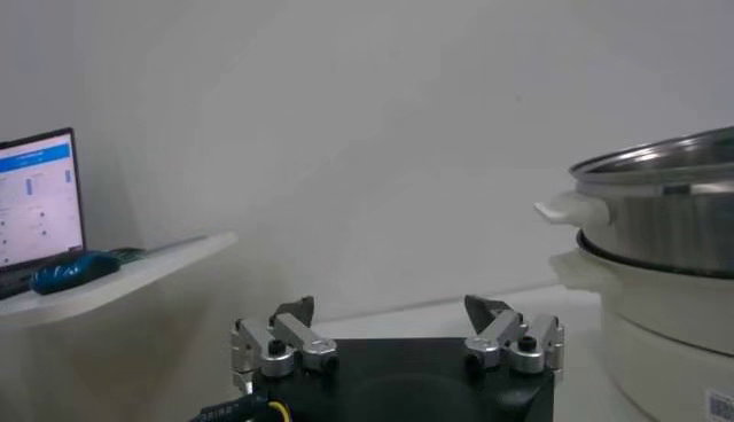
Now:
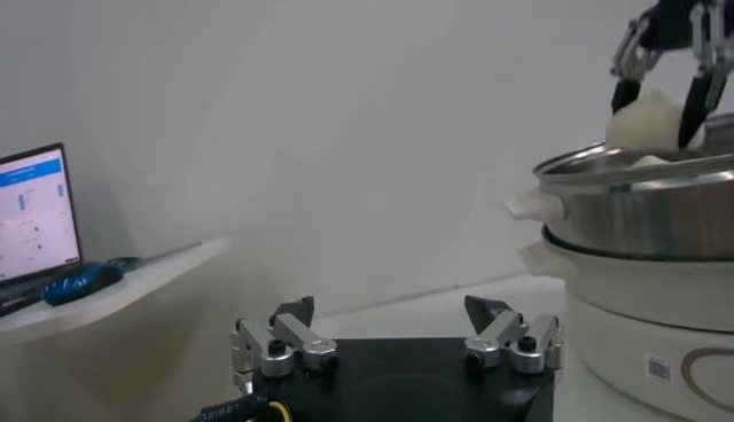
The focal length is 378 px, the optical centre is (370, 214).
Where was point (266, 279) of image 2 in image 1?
[272, 278]
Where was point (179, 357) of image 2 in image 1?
[179, 354]
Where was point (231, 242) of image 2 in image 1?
[238, 238]
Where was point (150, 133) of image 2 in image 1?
[161, 122]
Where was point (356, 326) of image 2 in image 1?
[363, 333]
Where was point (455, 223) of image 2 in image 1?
[474, 228]
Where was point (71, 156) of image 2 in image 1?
[80, 142]
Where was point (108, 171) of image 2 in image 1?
[117, 159]
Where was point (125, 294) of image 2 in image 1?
[119, 286]
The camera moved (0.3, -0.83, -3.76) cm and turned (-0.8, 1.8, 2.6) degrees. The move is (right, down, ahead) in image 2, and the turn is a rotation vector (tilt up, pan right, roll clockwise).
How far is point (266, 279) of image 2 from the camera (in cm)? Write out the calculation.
Match in image 1: (272, 278)
Lens distortion: small
With the camera's turn undone = (272, 278) rotated by (0.8, -1.8, -2.6) degrees = (262, 278)
Parallax in x = 262 − 266 = -4 px, too small to triangulate
Estimated depth ≈ 77.8 cm
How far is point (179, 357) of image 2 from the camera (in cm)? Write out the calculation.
Match in image 1: (179, 354)
Lens distortion: small
With the camera's turn undone = (179, 354) rotated by (0.8, -1.8, -2.6) degrees = (171, 359)
Parallax in x = 171 − 179 = -8 px, too small to triangulate
Estimated depth ≈ 83.9 cm
